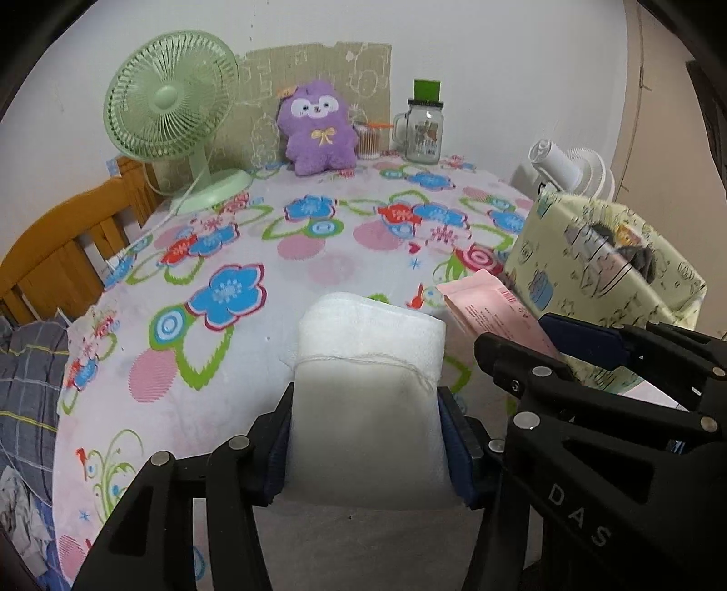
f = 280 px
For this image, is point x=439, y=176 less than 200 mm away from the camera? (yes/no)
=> no
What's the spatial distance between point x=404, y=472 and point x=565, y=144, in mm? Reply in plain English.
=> A string stretched from point x=404, y=472 to point x=565, y=144 would measure 1145 mm.
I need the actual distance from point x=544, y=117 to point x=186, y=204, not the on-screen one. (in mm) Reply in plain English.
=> A straight line from point x=544, y=117 to point x=186, y=204 would be 1017 mm long.
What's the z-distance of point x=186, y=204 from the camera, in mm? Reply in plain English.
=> From the viewpoint of this photo, point x=186, y=204 is 388 mm away.
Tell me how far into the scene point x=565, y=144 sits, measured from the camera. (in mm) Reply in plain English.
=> The distance between the lens and point x=565, y=144 is 671 mm.
